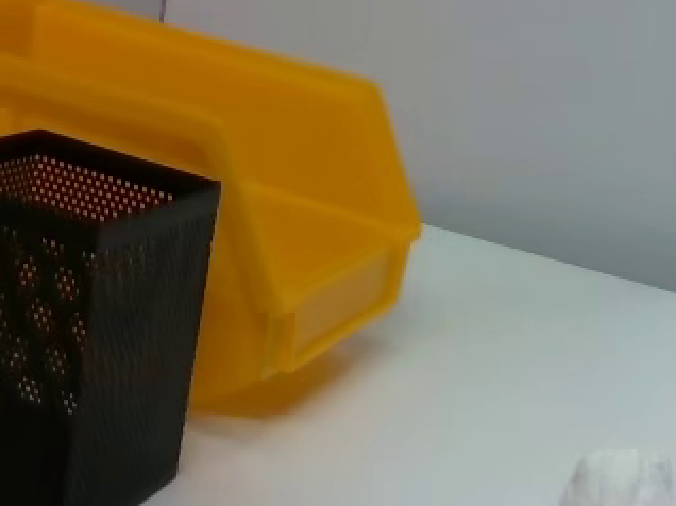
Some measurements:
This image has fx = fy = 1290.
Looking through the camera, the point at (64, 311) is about 0.371 m away.
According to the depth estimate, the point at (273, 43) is 0.833 m from the camera.
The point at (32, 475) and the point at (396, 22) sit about 0.493 m from each other.
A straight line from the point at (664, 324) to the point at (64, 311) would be 0.418 m long.
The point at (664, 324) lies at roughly 0.701 m from the camera.
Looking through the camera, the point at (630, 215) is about 0.813 m away.
